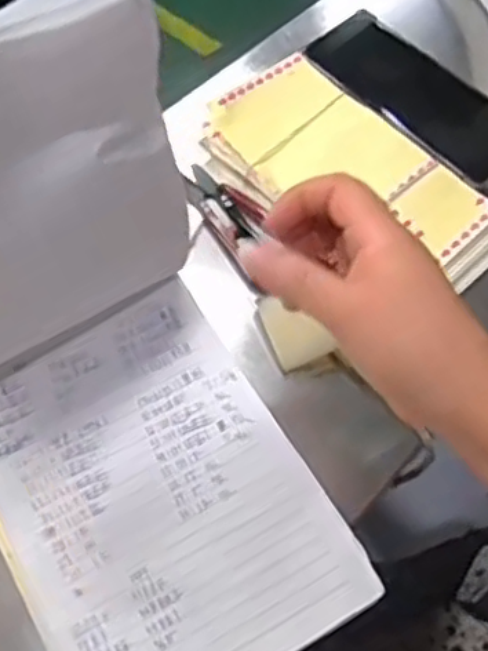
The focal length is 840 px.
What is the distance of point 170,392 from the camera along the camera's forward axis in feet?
1.488

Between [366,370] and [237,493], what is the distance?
113 mm

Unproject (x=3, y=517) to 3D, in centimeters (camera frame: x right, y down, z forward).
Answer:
(-11.8, 9.4, 40.7)

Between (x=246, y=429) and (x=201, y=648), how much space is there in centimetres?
11.1

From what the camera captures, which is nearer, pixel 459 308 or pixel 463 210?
pixel 459 308

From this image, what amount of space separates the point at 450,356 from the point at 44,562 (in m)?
0.212

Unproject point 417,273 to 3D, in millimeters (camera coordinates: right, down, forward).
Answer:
(71, -22, 350)

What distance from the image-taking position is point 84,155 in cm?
35.3

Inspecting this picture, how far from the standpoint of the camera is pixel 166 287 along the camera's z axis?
479 millimetres

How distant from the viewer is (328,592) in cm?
41.0

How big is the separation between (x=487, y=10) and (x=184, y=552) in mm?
463

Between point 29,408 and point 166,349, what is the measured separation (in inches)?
3.18

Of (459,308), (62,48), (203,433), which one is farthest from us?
(203,433)

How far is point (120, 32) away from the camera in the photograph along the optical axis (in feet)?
1.058

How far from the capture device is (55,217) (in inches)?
14.29

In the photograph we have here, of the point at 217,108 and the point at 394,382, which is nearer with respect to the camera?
the point at 394,382

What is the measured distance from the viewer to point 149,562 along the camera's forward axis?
0.406 metres

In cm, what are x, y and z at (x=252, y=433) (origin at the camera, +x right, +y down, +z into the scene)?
(0.4, 5.7, 44.5)

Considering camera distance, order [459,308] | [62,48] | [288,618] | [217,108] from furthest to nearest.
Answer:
[217,108]
[288,618]
[459,308]
[62,48]

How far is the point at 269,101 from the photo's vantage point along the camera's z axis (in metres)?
0.553

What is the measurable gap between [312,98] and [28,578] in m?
0.357

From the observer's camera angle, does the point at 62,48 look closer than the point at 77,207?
Yes

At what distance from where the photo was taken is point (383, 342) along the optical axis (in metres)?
0.348
